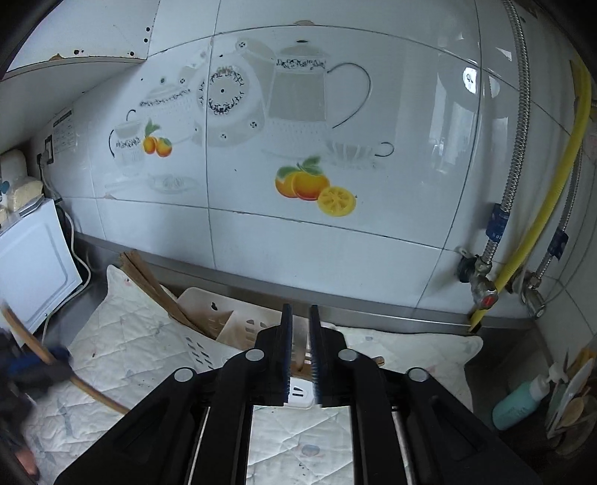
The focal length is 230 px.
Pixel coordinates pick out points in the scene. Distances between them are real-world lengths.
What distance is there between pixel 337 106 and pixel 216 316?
300 millimetres

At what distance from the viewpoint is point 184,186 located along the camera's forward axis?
0.296m

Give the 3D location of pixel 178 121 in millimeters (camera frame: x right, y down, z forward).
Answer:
(-162, -180, 245)

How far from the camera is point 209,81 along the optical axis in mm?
211

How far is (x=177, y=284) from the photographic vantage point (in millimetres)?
370

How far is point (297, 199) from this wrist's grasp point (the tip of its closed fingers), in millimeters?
178

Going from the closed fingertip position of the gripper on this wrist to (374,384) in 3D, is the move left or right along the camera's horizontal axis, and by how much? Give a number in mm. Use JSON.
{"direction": "right", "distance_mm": 23}

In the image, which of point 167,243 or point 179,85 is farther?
point 167,243

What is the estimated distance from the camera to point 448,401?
49 millimetres

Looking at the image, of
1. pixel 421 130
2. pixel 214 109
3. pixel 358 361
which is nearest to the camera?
pixel 358 361

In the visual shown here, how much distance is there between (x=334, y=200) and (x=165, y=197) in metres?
0.257

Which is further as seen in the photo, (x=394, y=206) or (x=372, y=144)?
(x=394, y=206)

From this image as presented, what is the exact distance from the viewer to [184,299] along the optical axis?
0.871ft

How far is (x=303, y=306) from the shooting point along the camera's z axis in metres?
0.331

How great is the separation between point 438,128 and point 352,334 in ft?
0.995

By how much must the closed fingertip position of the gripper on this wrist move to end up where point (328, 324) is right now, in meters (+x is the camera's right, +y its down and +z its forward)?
(0.045, 0.068, 0.199)

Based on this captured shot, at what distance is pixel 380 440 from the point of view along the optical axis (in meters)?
0.040

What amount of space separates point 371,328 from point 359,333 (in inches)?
0.82

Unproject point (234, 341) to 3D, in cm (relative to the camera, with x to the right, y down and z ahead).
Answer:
(-7.6, 10.6, 25.4)

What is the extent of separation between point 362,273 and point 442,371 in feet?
0.848

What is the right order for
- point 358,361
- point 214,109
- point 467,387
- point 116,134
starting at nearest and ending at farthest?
1. point 358,361
2. point 214,109
3. point 116,134
4. point 467,387

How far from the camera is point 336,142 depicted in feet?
0.758

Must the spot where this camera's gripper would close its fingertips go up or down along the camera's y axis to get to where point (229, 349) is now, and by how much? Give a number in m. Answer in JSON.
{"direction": "down", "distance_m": 0.062}

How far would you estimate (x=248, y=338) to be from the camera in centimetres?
27.8

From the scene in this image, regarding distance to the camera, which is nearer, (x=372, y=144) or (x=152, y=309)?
(x=372, y=144)

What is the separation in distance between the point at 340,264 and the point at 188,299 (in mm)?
210

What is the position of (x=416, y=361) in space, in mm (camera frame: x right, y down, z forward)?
(206, 188, 329)
